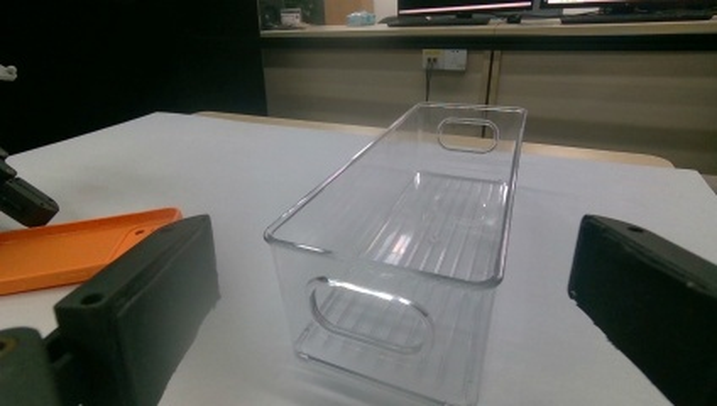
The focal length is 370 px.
Measure the spot at pixel (181, 82) to the spot at pixel (535, 285), straight line.
(a) 1430 mm (b) 2688 mm (c) 405 mm (d) 761 mm

a

How far apart, point to point, are the spot at pixel (399, 154) and the spot at pixel (98, 298)?
(a) 82 mm (b) 279 mm (c) 151 mm (d) 512 mm

b

If I drew a straight line from the spot at pixel (41, 186) to the spot at pixel (682, 88), how long would it be?
(a) 439 mm (b) 3308 mm (c) 860 mm (d) 1687 mm

d

depth check: the spot at pixel (535, 285) vs the spot at pixel (399, 154), which is farther
(a) the spot at pixel (535, 285) (b) the spot at pixel (399, 154)

b

Determine whether the spot at pixel (682, 88) is positioned farther from the camera than the spot at pixel (41, 186).
(a) No (b) Yes

b

distance camera the spot at pixel (120, 53)
(a) 575 mm (b) 1064 mm

b

